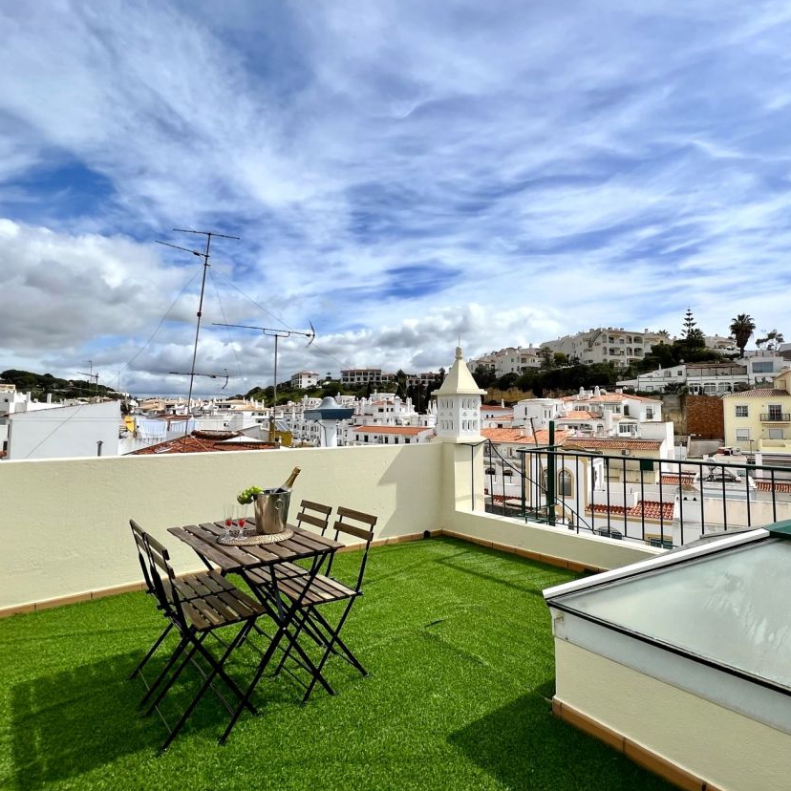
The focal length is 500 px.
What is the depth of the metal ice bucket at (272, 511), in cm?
308.4
